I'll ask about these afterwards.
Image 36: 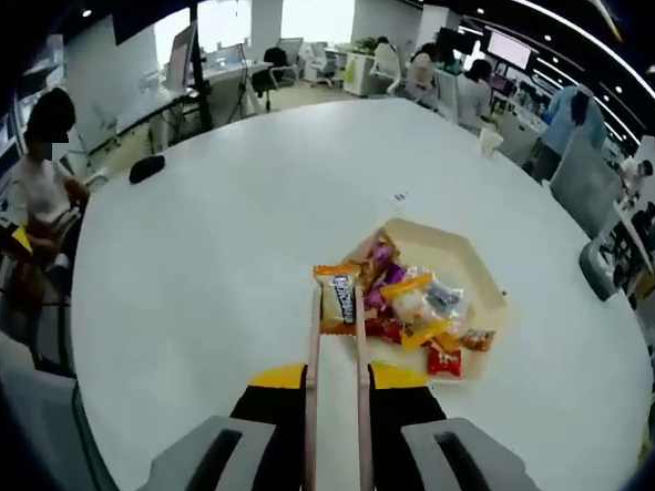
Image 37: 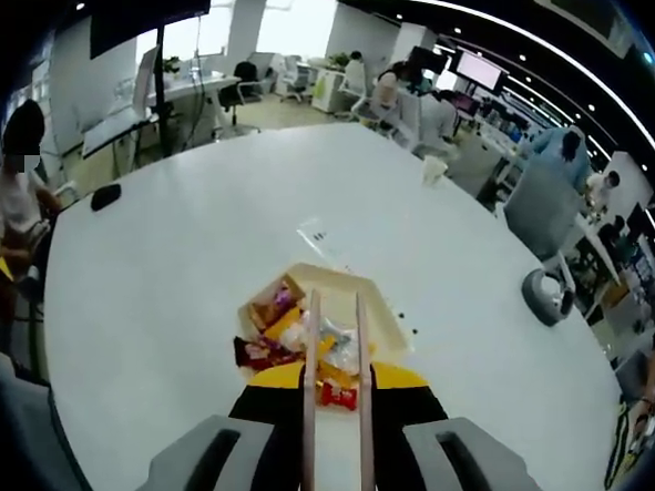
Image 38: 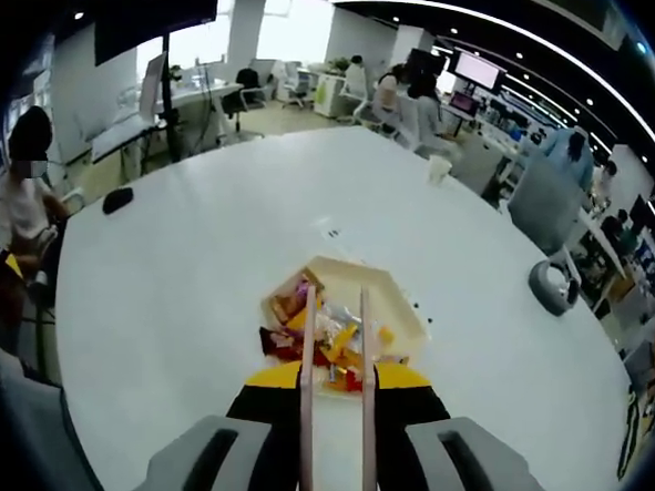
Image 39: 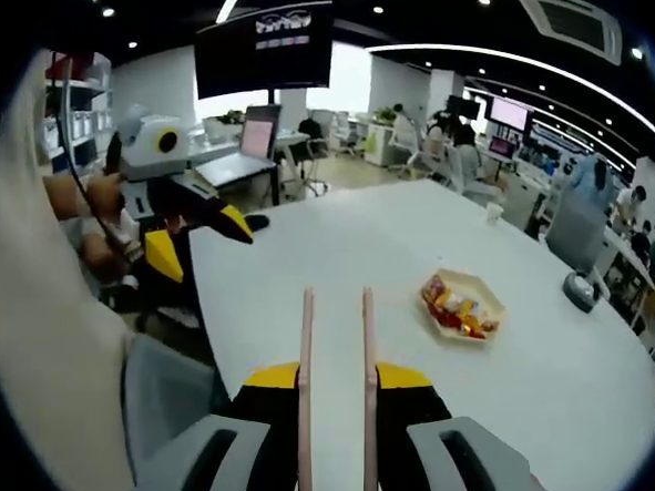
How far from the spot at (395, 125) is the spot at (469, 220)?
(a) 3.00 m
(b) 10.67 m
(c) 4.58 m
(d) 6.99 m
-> a
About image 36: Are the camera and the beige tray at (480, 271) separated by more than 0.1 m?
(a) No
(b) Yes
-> b
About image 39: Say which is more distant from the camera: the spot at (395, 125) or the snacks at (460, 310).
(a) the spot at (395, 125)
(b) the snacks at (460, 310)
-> a
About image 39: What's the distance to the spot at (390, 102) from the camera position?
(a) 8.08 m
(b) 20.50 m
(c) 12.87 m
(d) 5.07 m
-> d
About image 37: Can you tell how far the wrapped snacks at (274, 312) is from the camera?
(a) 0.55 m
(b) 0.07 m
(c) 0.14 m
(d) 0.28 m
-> d
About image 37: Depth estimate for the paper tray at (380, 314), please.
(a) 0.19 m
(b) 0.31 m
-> b
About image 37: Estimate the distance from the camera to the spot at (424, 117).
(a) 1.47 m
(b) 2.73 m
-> a
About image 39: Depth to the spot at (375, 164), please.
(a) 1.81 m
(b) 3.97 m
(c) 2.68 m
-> b
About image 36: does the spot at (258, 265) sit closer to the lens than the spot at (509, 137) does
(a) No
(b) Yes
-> b
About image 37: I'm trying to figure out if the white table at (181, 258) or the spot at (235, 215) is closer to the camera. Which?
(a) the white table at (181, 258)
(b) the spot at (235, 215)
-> a
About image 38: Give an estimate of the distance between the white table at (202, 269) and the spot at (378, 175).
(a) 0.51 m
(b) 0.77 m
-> a
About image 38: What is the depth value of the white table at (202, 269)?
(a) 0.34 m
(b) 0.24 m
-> a
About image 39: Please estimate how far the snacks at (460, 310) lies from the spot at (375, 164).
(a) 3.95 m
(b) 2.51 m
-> a
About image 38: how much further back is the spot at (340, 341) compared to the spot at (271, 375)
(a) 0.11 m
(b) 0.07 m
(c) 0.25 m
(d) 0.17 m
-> d
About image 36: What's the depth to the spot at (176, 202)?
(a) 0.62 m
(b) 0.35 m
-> b
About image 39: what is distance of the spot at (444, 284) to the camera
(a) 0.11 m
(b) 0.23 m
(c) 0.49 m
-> c
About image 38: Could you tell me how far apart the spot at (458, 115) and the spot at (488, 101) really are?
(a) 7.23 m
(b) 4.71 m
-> b
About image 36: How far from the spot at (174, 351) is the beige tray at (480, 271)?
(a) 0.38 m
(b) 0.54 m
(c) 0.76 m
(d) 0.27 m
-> a
